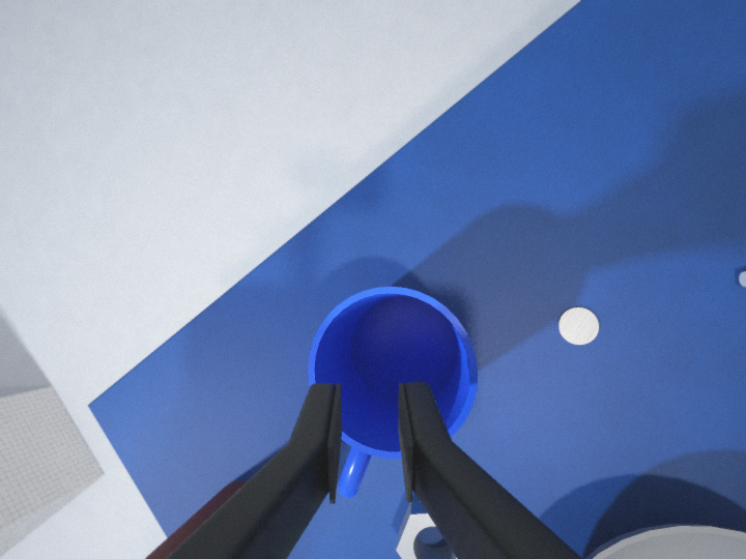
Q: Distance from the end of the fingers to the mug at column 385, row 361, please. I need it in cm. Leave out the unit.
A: 10.2
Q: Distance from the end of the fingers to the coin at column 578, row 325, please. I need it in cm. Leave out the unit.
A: 15.2
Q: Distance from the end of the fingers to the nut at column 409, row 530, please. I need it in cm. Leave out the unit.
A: 12.6
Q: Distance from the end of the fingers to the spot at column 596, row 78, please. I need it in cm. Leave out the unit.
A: 23.9
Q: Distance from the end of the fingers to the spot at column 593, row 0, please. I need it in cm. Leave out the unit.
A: 27.8
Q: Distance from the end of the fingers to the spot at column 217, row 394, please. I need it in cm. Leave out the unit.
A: 16.5
